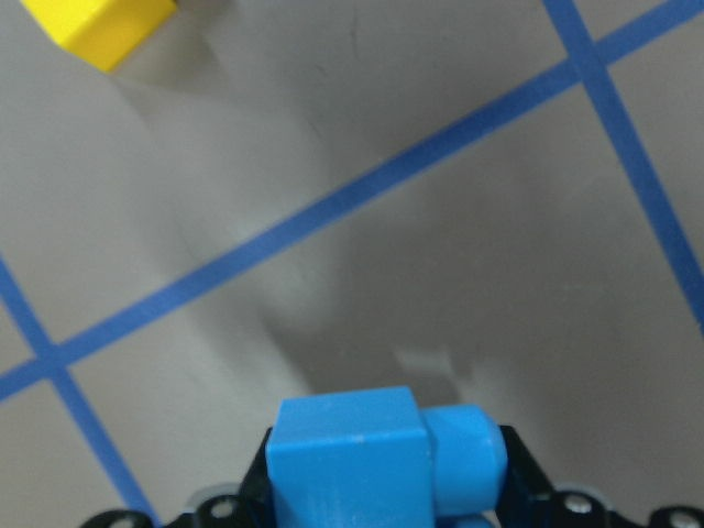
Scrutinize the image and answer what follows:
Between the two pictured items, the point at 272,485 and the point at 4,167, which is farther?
the point at 4,167

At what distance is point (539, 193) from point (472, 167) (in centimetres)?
2.7

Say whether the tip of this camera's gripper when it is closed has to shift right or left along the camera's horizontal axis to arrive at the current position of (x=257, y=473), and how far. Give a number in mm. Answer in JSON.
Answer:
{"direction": "left", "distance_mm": 36}

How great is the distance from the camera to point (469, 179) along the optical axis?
19.4 centimetres

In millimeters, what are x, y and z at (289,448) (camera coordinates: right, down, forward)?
(-15, 42, 118)

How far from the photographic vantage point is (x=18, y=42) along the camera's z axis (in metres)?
0.19

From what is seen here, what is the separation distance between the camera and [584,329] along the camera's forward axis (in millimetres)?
199

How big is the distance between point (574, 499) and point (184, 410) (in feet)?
0.50

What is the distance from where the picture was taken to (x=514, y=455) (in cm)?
13.3

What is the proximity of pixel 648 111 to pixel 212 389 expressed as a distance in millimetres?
199

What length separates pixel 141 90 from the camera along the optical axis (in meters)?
0.19

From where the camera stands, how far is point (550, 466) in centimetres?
20.6

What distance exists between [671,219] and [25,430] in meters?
0.27

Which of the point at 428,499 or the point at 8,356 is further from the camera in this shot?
the point at 8,356

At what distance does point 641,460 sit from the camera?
0.20m

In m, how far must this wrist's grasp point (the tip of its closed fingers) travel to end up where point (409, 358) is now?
0.05

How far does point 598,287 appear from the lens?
0.645ft

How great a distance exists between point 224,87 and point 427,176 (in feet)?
0.28

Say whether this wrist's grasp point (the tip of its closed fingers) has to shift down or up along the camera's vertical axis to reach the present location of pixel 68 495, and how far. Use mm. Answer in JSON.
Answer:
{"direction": "down", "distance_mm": 39}

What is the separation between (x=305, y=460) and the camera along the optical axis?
0.12 meters

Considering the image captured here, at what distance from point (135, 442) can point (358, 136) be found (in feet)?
0.50

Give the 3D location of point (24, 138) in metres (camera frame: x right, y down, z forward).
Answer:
(-0.128, -0.050, 0.198)

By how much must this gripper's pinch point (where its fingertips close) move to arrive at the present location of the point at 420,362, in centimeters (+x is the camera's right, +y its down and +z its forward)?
(1.4, -1.9, 4.2)

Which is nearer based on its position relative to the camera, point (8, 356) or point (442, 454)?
point (442, 454)

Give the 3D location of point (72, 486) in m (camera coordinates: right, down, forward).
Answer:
(-0.119, 0.093, 0.213)
